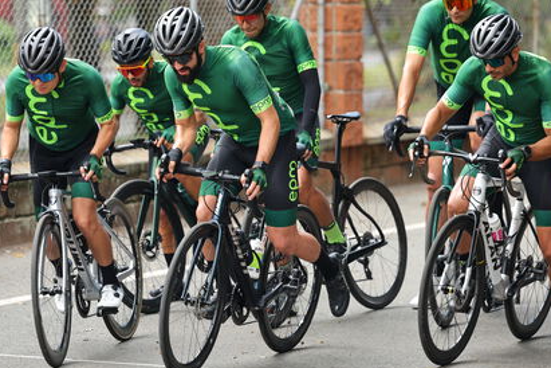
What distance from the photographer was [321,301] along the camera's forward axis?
19.5 metres

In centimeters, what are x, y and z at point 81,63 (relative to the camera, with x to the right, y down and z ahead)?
(-109, -67, 1687)

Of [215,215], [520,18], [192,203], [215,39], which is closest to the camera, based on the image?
[215,215]

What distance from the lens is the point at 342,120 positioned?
60.8 feet

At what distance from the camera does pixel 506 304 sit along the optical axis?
653 inches

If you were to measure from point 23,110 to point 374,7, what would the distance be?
49.2 feet

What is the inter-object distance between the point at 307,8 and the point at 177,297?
1550 centimetres

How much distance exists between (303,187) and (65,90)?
2.07m

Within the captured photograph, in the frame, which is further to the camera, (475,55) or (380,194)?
(380,194)

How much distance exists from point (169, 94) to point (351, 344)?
6.72 feet

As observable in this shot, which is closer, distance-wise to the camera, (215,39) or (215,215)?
(215,215)

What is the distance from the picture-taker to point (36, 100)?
653 inches

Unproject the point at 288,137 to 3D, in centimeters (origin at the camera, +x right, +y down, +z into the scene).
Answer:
(7, -25, 1639)

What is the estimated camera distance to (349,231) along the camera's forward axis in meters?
18.8

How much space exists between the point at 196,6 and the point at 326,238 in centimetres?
912

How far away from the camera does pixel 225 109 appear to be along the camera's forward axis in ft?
52.4

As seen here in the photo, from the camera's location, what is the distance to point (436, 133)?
17316 mm

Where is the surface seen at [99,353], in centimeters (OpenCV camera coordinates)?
(-97, 93, 1658)

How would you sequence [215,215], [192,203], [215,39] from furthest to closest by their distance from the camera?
[215,39] → [192,203] → [215,215]

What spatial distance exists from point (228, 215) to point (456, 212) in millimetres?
1605

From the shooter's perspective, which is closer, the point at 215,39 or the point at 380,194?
the point at 380,194

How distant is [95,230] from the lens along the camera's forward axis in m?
16.6

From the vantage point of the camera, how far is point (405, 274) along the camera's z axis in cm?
2092
